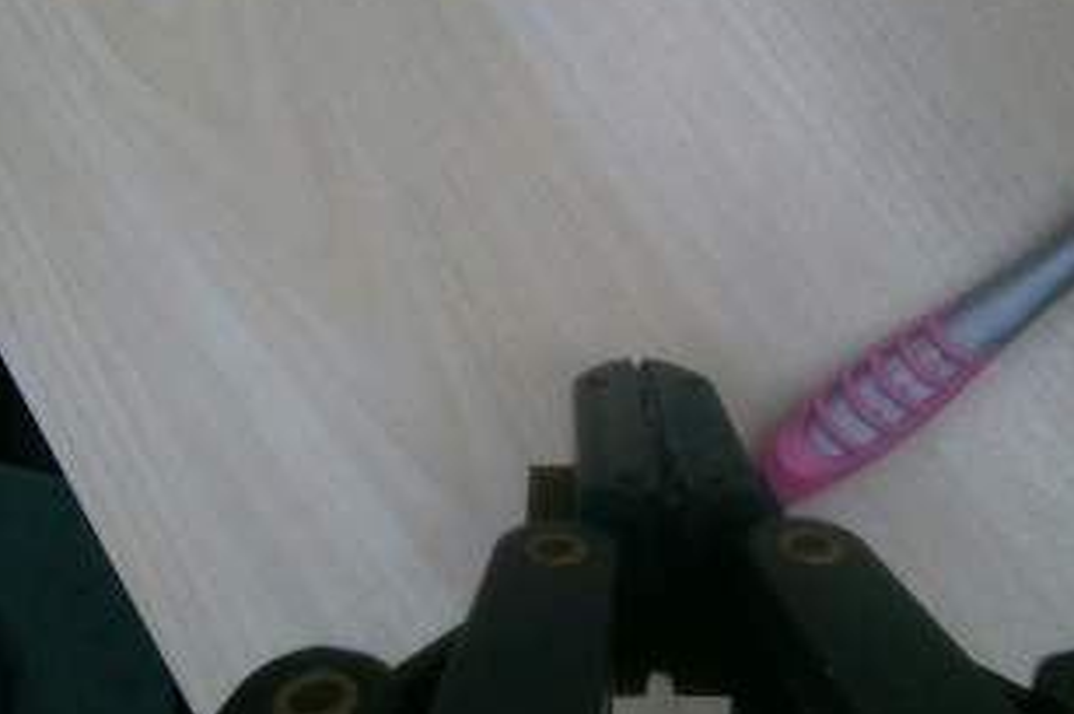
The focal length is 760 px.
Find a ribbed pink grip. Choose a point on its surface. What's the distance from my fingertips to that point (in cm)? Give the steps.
Where the fingertips would meet: pixel (625, 414), depth ≈ 11.2 cm
Ribbed pink grip: pixel (897, 383), depth ≈ 10.9 cm
Forward = object depth - fingertip depth = 10.9 - 11.2 = -0.3 cm
Right of the fingertips ≈ 3.9 cm
Down from the fingertips ≈ -0.5 cm
Straight-line distance = √(forward² + right² + down²) = √((-0.3)² + 3.9² + (-0.5)²) = 3.9 cm
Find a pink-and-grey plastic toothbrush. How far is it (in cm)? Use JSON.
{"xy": [862, 414], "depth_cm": 10.9}
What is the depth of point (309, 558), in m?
0.13
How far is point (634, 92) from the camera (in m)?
0.13
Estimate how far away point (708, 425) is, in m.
0.09
